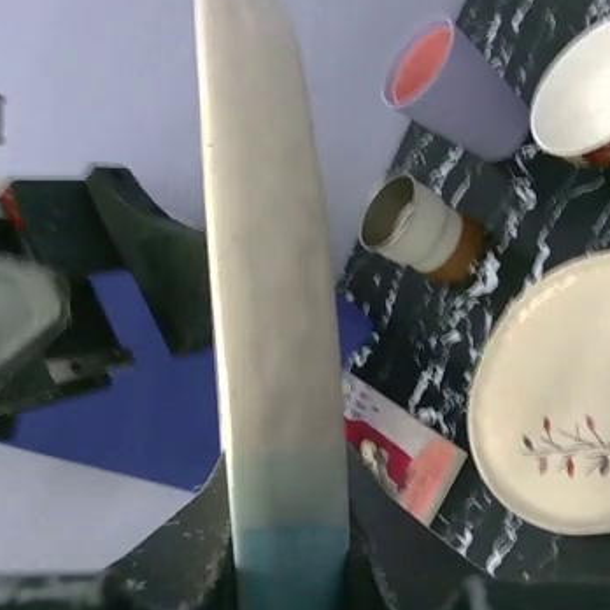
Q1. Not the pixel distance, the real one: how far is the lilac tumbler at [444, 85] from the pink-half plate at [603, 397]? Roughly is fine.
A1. around 29 centimetres

